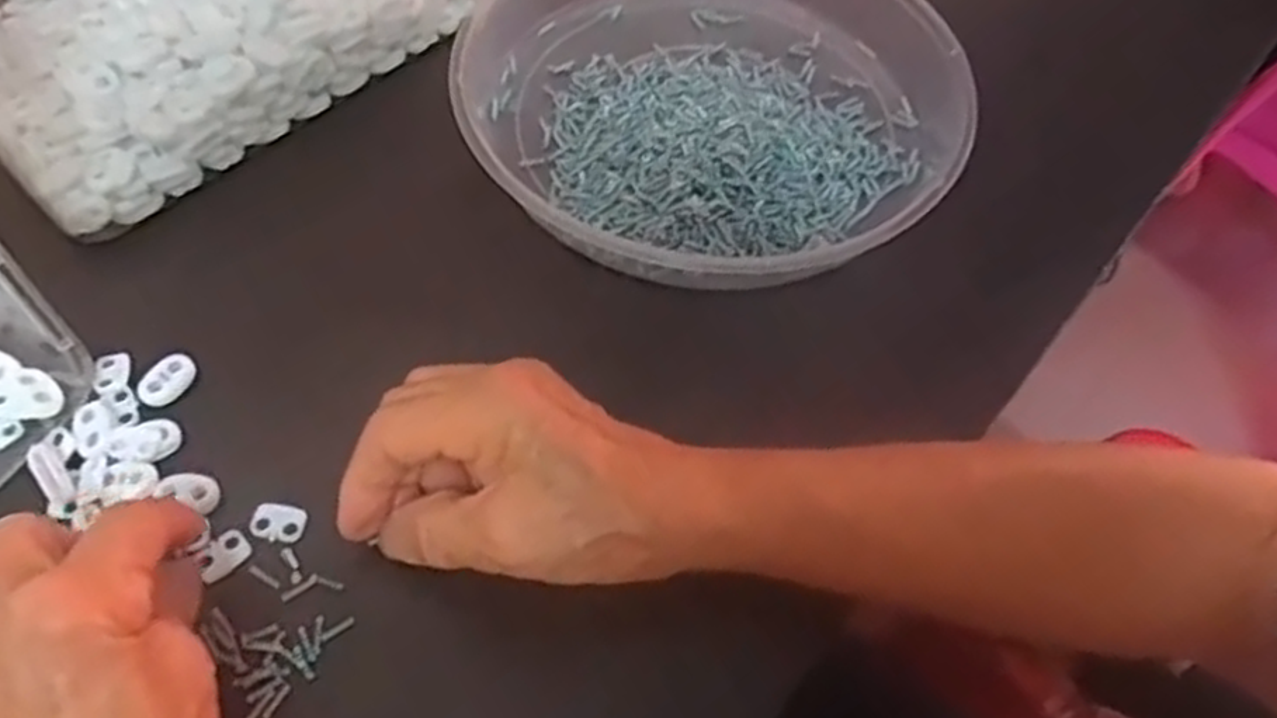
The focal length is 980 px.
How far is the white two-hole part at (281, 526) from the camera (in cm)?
34.9
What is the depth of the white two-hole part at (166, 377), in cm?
37.7
